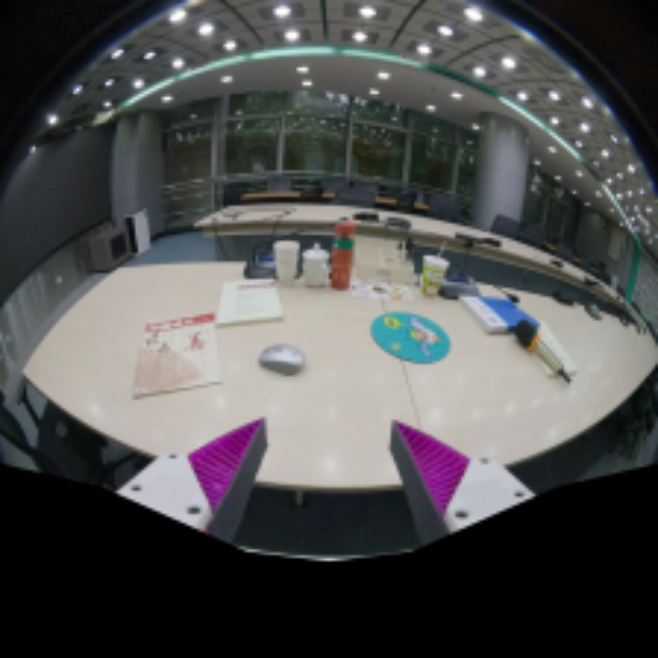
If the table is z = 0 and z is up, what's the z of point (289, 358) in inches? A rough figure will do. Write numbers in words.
one inch
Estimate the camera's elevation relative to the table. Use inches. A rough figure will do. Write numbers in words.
fifteen inches
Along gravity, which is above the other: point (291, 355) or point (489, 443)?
point (291, 355)
